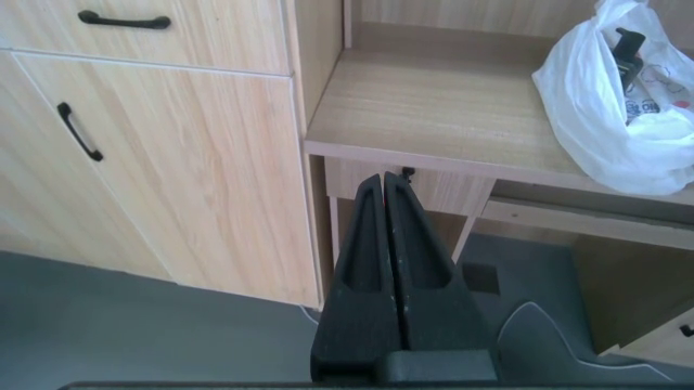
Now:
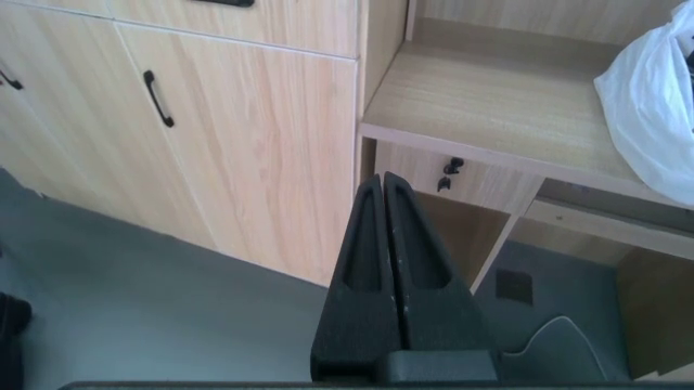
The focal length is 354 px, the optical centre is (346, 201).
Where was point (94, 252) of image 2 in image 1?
[34, 300]
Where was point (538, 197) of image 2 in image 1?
[492, 197]
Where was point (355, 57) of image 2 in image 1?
[288, 74]
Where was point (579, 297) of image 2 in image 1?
[542, 281]
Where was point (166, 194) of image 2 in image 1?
[107, 230]
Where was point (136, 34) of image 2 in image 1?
[40, 63]
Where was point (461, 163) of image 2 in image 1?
[412, 171]
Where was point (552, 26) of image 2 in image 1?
[488, 23]
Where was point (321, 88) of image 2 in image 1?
[257, 108]
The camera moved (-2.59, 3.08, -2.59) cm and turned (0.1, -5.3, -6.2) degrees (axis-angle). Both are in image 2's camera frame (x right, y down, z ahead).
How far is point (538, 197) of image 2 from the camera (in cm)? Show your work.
Same point in image 1: (492, 197)
Lens distortion: small
Without the rotation = (492, 197) rotated by (-0.1, 5.3, 6.2) degrees = (531, 216)
Parallax in y = 216 − 197 = 19 px
Pixels from centre = 216 − 201 = 15 px
Depth = (focal length × move down − pixels from centre × move ahead) ÷ parallax = (354 × 3.08 − 15 × (-2.59)) ÷ 19 = (1090.32 − (-38.85)) ÷ 19 = 1129.17 ÷ 19 = 59.4 cm
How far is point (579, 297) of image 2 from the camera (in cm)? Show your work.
Same point in image 1: (542, 281)
Lens distortion: small
Without the rotation = (542, 281) rotated by (-0.1, 5.3, 6.2) degrees = (577, 310)
Parallax in y = 310 − 297 = 13 px
Pixels from centre = 310 − 201 = 109 px
Depth = (focal length × move down − pixels from centre × move ahead) ÷ parallax = (354 × 3.08 − 109 × (-2.59)) ÷ 13 = (1090.32 − (-282.31)) ÷ 13 = 1372.63 ÷ 13 = 105.6 cm
